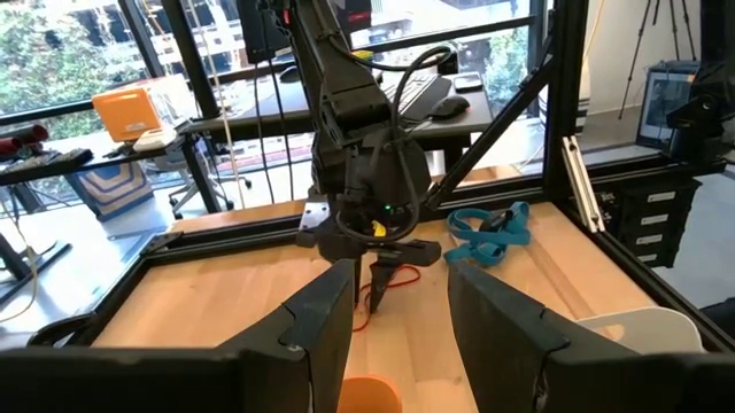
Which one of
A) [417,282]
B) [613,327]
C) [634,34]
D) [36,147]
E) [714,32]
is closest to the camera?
[613,327]

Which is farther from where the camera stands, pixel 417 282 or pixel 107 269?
pixel 107 269

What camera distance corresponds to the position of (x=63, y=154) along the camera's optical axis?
6.147ft

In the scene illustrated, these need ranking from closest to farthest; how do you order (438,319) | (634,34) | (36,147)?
(438,319) → (36,147) → (634,34)

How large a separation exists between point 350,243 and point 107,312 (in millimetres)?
405

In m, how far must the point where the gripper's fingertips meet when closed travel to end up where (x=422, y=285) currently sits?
0.402

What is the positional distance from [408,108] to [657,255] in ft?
2.033

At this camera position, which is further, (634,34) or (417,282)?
(634,34)

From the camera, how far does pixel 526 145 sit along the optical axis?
8.785 ft

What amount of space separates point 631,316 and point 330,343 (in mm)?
333

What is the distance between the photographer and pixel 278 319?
0.222 feet

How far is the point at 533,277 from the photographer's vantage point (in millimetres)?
477

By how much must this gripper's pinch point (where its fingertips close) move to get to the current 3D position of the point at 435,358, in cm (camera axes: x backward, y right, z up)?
(-28.6, 5.9, -13.9)

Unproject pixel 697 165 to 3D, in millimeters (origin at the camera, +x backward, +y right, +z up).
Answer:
(-608, 540, 74)

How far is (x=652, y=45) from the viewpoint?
2942 millimetres

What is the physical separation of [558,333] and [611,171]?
698mm

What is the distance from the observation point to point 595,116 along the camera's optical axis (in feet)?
10.860

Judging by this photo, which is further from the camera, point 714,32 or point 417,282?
point 714,32

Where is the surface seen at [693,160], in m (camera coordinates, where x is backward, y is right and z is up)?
(-0.608, 0.532, 0.083)

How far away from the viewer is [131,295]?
585 millimetres

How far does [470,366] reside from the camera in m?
0.089

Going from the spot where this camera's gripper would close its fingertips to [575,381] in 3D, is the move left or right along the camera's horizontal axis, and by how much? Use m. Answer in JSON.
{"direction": "right", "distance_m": 0.018}

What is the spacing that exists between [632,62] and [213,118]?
11.100 feet

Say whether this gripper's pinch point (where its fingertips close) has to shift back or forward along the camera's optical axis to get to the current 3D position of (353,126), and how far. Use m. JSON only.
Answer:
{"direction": "forward", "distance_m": 0.288}

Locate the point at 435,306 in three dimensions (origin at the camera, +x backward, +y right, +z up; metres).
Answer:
(-0.461, 0.081, -0.120)

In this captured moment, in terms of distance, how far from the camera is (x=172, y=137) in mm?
1831

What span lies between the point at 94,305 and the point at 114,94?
66.05 inches
